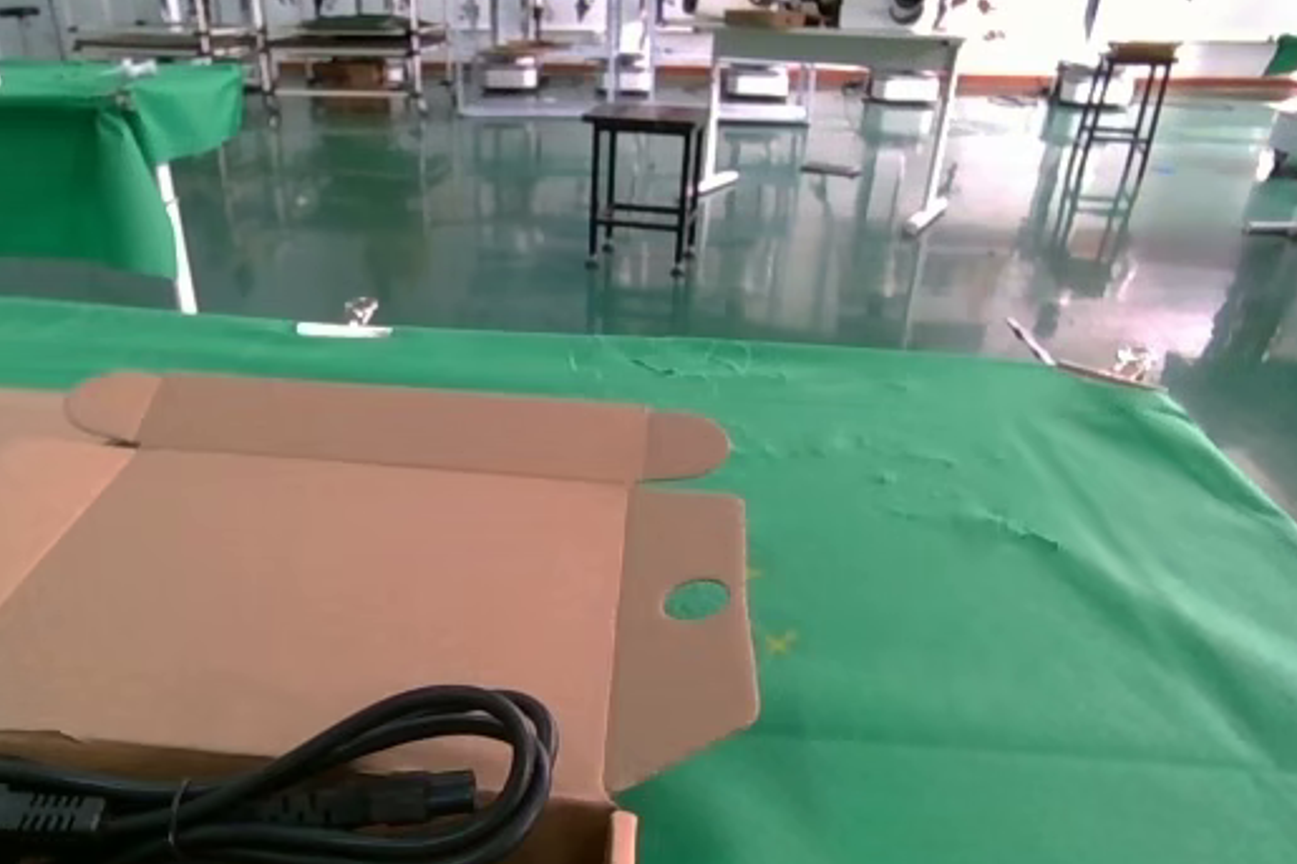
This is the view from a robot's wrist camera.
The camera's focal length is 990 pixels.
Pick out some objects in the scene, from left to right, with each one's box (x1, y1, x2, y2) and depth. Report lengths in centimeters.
1. black stool: [584, 103, 705, 277], 259.7 cm
2. white table: [700, 25, 962, 234], 292.6 cm
3. black stool: [1073, 43, 1179, 181], 364.5 cm

